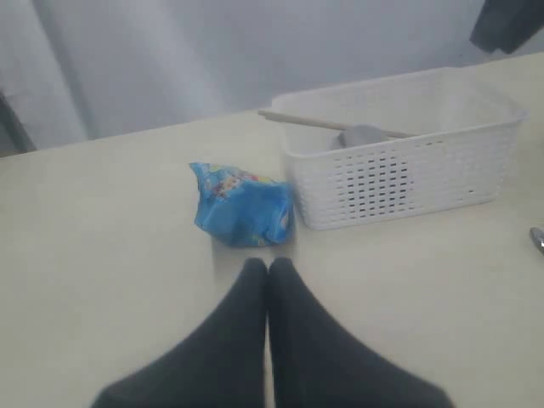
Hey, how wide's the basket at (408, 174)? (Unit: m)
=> 0.208m
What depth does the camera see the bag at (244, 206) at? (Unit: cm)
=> 37.1cm
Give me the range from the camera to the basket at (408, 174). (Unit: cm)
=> 39.1cm
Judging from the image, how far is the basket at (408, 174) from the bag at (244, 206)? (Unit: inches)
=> 6.1in
